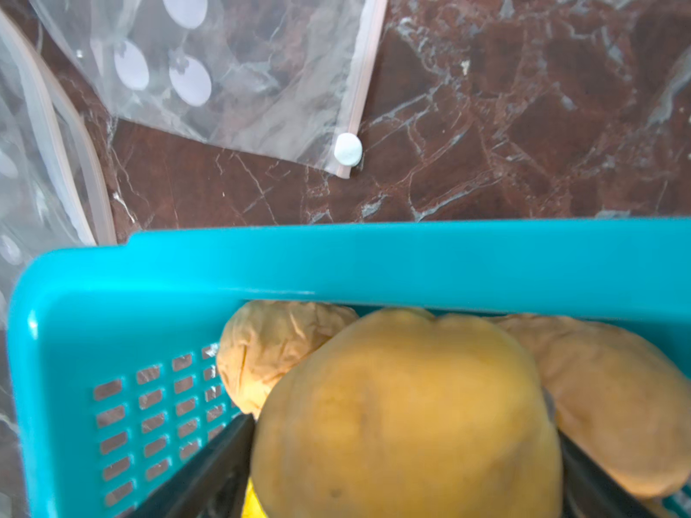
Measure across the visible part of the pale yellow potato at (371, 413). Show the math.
True size ≈ 7.1 cm
Edges: (261, 413), (546, 413)
Size in the image = 546 − 261 = 285 px
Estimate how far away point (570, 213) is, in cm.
14.2
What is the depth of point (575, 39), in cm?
13.4
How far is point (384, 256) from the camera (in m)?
0.06
